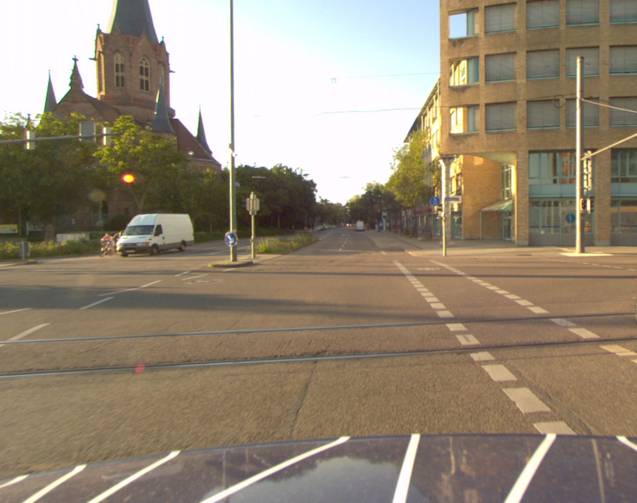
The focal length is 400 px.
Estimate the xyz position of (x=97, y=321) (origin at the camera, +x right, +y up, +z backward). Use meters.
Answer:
(-3.81, -1.26, -8.63)

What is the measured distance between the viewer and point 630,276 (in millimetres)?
10237

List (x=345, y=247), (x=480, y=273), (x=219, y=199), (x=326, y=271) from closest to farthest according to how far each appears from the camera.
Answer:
(x=480, y=273) < (x=326, y=271) < (x=345, y=247) < (x=219, y=199)

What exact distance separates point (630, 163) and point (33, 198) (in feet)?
198

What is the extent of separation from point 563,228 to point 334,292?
22.2 meters

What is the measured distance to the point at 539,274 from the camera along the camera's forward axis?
1163 centimetres

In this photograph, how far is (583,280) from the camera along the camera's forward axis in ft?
31.9

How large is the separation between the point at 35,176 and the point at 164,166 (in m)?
15.1

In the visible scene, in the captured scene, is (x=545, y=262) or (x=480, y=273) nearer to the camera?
(x=480, y=273)

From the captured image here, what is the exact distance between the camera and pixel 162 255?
29.6 meters

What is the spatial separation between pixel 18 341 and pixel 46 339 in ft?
1.18

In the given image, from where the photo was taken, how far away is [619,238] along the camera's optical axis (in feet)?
78.1

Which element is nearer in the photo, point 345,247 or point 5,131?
point 345,247

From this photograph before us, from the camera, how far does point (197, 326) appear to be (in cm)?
774

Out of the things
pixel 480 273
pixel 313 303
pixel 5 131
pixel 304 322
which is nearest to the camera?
pixel 304 322

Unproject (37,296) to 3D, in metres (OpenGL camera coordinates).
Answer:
(-6.81, -1.11, -12.42)

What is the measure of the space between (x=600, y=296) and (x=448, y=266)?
293 inches

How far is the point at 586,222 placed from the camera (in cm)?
2451

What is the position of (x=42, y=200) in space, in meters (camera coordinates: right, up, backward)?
(-27.69, 5.58, -50.66)

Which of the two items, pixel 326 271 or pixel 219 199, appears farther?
pixel 219 199

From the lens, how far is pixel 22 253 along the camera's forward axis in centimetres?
3133

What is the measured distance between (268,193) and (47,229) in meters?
29.9

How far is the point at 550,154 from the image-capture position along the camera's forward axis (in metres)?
25.0
